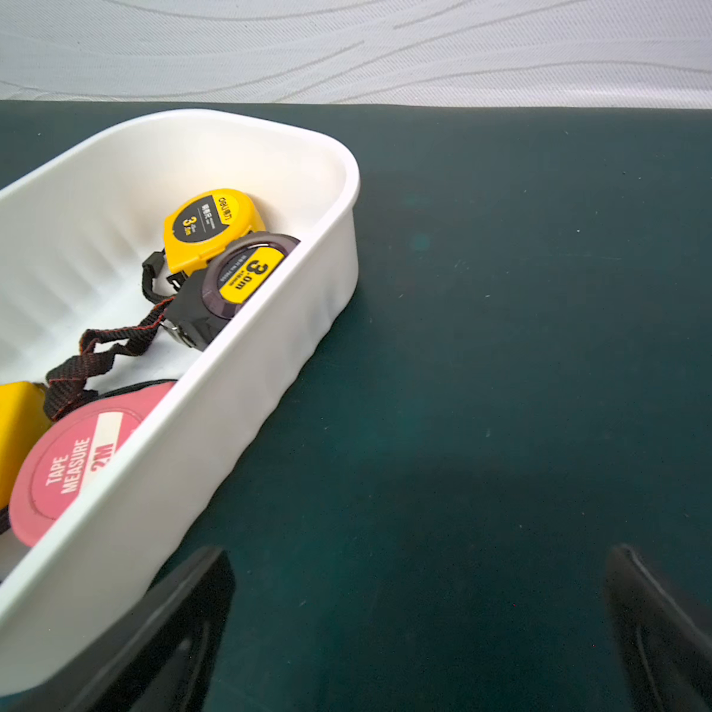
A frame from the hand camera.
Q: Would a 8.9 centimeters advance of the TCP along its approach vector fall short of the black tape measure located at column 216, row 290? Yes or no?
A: yes
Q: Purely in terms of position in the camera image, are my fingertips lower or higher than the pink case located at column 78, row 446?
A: lower
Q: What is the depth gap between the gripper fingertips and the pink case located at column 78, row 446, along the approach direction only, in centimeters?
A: 6.4 centimeters
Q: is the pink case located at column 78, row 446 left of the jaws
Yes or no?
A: yes
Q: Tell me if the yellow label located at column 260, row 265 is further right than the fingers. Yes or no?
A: no
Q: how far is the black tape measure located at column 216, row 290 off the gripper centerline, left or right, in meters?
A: left by 0.095 meters
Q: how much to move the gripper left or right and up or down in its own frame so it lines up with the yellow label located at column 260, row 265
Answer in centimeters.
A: left by 7.6 centimeters, up by 3.2 centimeters
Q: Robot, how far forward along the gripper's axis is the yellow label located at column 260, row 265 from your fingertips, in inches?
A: 5.4 inches
